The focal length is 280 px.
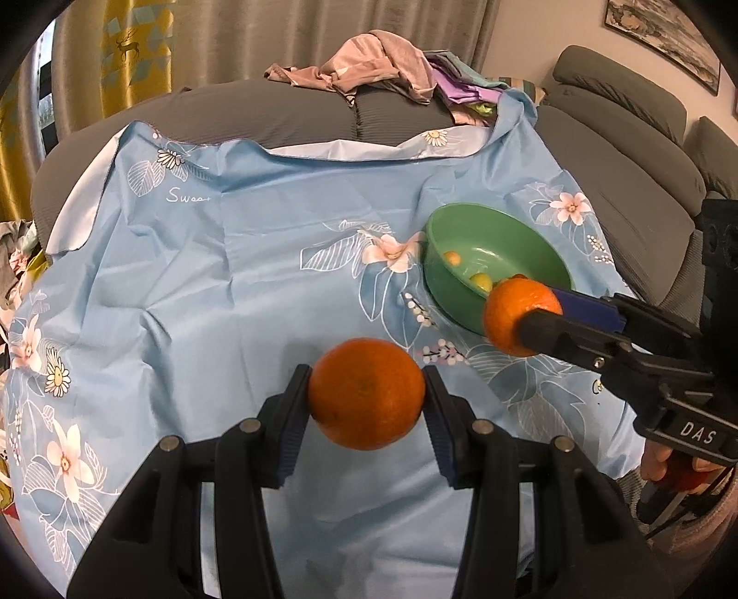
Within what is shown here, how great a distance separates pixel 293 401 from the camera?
0.088 meters

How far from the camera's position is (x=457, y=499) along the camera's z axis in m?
0.188

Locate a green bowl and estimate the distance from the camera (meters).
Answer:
(461, 225), 0.383 meters

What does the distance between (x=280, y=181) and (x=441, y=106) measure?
0.474 metres

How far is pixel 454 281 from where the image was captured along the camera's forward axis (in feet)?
0.915

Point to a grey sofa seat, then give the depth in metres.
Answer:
(277, 107), 0.445 metres

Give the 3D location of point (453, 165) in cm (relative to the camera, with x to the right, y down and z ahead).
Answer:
(18.8, -30.7, 56.5)

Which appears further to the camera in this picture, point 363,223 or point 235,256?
point 363,223

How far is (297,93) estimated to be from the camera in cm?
46.0

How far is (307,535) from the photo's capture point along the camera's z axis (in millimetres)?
157

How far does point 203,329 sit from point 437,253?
0.263m

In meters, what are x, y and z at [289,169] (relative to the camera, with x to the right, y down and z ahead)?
(-0.160, -0.264, 0.505)

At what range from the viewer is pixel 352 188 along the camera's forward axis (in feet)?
1.613

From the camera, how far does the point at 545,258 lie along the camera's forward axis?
0.352 metres

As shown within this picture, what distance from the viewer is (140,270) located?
11.65 inches

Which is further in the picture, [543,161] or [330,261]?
[543,161]

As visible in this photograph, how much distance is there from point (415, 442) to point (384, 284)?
0.171 m

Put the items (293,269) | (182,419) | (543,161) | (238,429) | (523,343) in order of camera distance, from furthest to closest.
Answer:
(543,161) > (293,269) > (182,419) > (523,343) > (238,429)

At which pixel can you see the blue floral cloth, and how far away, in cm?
(207,277), 27.4 cm

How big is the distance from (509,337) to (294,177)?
525 mm
